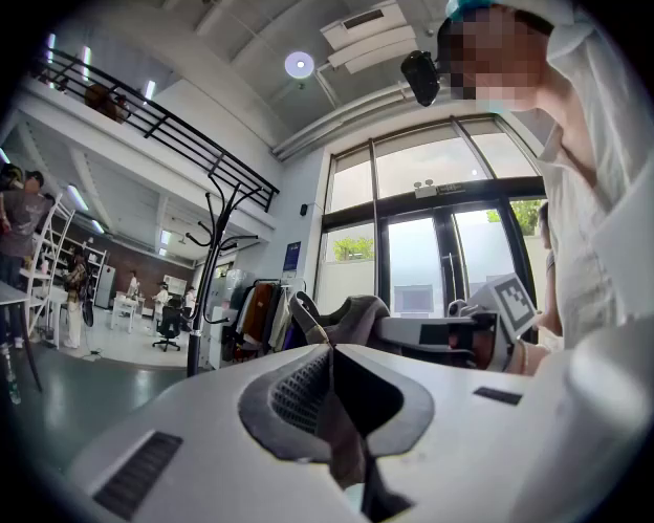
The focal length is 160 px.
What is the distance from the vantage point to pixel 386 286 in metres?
1.744

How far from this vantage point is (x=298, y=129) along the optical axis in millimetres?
3521

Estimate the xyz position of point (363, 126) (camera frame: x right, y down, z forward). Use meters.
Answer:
(0.684, -2.615, 2.482)

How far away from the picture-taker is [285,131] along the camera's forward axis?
3538mm

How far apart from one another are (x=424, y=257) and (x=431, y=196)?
77.2cm

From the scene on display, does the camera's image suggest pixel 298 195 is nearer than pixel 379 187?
No

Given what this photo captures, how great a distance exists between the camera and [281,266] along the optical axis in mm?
2393

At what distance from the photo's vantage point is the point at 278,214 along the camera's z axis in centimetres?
298.1

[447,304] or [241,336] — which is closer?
[447,304]

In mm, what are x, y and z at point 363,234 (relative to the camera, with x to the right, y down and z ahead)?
(513, -390, 2203)

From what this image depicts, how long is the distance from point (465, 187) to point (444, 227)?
0.595m

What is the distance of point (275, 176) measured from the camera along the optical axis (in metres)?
3.404

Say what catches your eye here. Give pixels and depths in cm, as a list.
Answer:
- coat rack [206, 278]: 57.6 cm

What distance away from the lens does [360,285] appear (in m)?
1.965

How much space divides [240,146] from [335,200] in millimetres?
2352

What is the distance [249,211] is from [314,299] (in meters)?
1.819

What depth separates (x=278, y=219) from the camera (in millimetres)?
2901

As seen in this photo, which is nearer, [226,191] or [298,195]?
[226,191]
